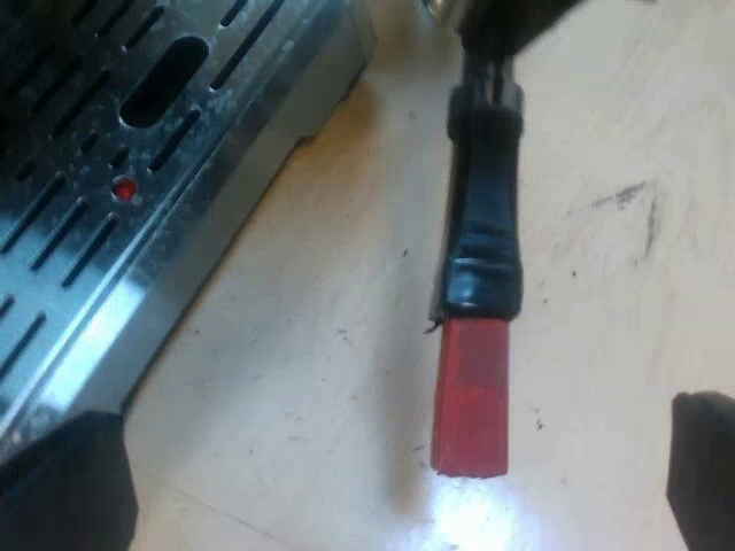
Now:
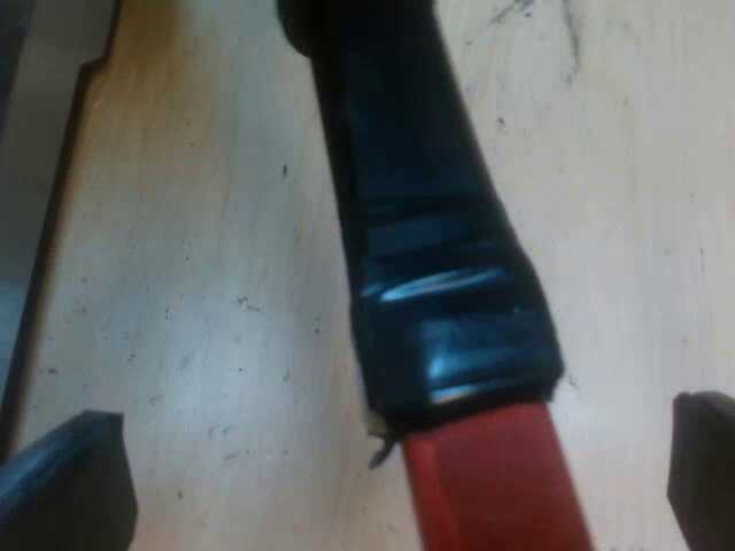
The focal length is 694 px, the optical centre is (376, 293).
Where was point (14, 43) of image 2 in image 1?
[268, 112]
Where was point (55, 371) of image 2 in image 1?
[199, 332]
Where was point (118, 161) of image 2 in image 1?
[295, 208]
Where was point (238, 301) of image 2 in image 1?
[339, 331]
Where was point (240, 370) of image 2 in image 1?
[322, 379]
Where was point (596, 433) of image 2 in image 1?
[566, 527]
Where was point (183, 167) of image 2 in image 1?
[336, 227]
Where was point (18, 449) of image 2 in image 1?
[153, 375]
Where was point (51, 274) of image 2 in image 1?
[221, 267]
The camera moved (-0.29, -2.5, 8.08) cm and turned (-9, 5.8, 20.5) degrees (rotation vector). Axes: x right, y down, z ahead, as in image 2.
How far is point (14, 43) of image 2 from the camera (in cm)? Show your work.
Match in image 1: (268, 112)
Lens distortion: small
Without the rotation = (268, 112) rotated by (9, -5.8, -20.5) degrees = (107, 53)
Shift in x = 107 - 14 = 93 px
Pixels from centre = 107 - 376 = -269 px
Depth = (focal length * move right - pixels from centre * move ahead) / shift = (694 * (-0.29) - (-269) * 8.08) / 93 = (-201.26 - (-2173.52)) / 93 = 1972.26 / 93 = 21.2 cm
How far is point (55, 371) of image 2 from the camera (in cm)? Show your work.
Match in image 1: (199, 332)
Lens distortion: small
Without the rotation = (199, 332) rotated by (9, -5.8, -20.5) degrees = (130, 299)
Shift in x = 130 - 55 = 75 px
Pixels from centre = 130 - 376 = -246 px
Depth = (focal length * move right - pixels from centre * move ahead) / shift = (694 * (-0.29) - (-246) * 8.08) / 75 = (-201.26 - (-1987.68)) / 75 = 1786.42 / 75 = 23.8 cm
